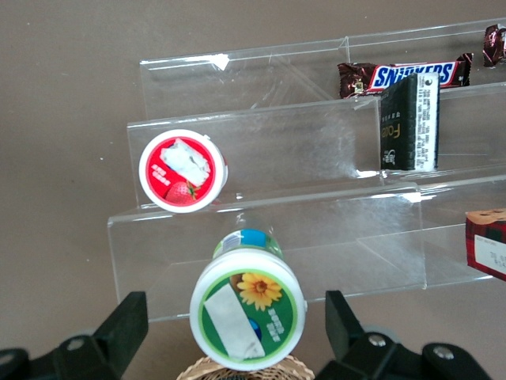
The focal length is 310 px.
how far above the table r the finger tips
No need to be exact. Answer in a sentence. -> To bring its tips level with the table, the hand must descend 22 cm.
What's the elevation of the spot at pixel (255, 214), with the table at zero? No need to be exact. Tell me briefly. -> The spot at pixel (255, 214) is 15 cm above the table.
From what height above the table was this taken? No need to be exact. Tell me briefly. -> The camera is 37 cm above the table.
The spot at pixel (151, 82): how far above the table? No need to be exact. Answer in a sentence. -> Measured up from the table, the spot at pixel (151, 82) is at 0 cm.
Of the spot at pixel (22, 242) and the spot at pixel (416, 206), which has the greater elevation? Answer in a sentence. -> Of the spot at pixel (22, 242) and the spot at pixel (416, 206), the spot at pixel (416, 206) is higher.
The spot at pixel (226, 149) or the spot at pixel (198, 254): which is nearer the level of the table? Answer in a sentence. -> Of the spot at pixel (226, 149) and the spot at pixel (198, 254), the spot at pixel (226, 149) is lower.
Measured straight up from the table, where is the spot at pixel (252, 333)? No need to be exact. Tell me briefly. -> The spot at pixel (252, 333) is 23 cm above the table.
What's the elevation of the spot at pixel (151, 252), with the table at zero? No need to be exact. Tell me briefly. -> The spot at pixel (151, 252) is 15 cm above the table.
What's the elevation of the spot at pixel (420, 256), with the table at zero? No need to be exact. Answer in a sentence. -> Relative to the table, the height of the spot at pixel (420, 256) is 15 cm.
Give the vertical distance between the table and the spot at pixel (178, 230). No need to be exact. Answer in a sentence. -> Measured up from the table, the spot at pixel (178, 230) is at 15 cm.
